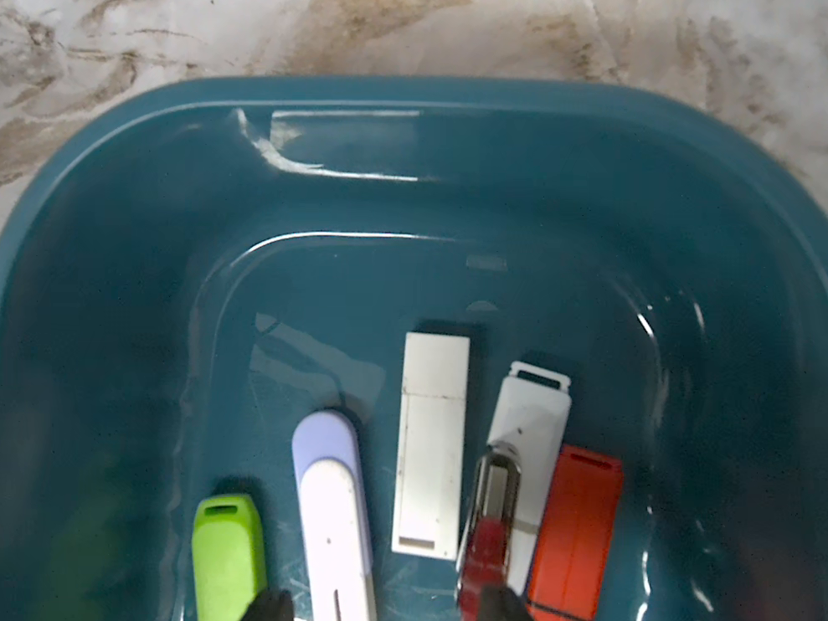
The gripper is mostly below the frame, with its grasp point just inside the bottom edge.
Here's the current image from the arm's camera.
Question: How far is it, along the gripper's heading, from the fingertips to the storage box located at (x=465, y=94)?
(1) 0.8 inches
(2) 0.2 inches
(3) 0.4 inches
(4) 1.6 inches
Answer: 4

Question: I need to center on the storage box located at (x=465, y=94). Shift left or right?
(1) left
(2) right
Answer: 2

